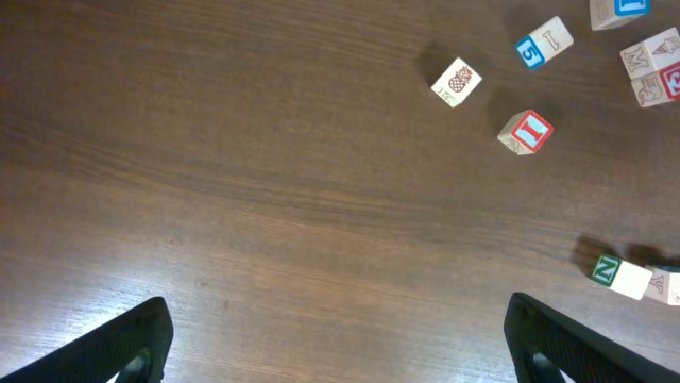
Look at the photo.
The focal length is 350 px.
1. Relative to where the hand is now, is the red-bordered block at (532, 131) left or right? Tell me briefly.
Right!
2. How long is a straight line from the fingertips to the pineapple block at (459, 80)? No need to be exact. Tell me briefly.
Around 28 cm, I'd say.
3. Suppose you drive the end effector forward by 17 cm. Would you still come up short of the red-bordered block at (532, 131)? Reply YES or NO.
YES.
